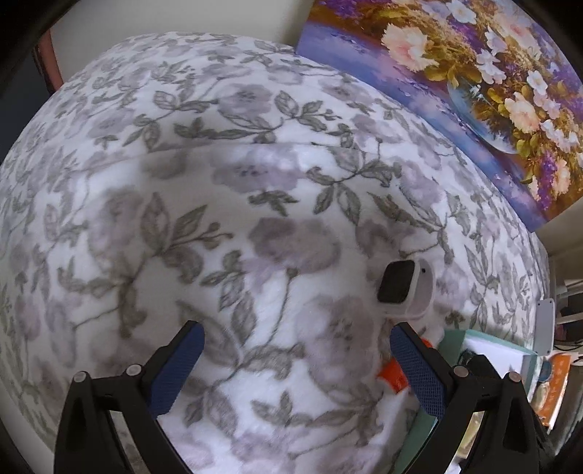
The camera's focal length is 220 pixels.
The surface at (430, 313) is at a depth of 17.8 cm.
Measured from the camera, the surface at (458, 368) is 6.3 cm away.
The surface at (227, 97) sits 19.5 cm from the camera.
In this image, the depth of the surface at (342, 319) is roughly 16.1 cm.
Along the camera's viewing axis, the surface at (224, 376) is 13.4 cm out.
